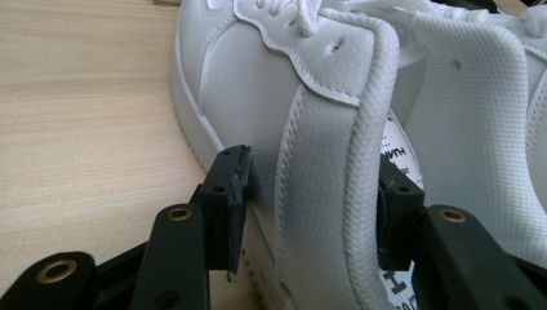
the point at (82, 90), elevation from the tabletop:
0.0 cm
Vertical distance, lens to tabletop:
13.7 cm
